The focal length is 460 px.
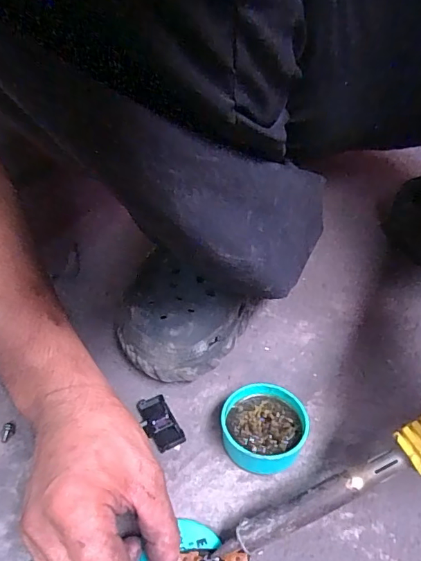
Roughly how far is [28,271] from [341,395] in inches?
10.04

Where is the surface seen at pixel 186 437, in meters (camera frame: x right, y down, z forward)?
(-0.018, 0.119, 0.344)

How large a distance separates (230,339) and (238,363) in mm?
23

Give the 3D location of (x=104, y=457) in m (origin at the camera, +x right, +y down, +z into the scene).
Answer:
(-0.058, 0.096, 0.246)

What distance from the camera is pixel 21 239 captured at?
29.9 centimetres

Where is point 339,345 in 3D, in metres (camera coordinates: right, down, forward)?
(0.115, 0.058, 0.412)

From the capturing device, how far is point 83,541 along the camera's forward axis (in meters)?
0.215

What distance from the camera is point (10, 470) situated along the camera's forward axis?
32.8 centimetres

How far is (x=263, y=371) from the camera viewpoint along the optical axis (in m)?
0.390

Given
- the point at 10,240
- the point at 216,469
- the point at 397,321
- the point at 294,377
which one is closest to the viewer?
the point at 10,240

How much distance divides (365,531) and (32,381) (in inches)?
9.20

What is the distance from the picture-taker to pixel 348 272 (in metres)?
0.485

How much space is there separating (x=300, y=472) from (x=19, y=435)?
0.704 feet

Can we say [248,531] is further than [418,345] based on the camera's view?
No

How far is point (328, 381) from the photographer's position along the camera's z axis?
38.2 cm

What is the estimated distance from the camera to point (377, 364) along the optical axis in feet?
1.292

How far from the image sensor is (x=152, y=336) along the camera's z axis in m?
0.356

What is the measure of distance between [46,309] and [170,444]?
0.137 m

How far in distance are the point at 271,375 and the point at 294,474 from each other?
8.6cm

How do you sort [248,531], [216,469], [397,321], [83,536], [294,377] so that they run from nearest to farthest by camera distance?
1. [83,536]
2. [248,531]
3. [216,469]
4. [294,377]
5. [397,321]

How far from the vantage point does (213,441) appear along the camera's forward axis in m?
0.343

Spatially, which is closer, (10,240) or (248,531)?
(248,531)

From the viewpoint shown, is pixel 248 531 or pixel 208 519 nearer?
pixel 248 531
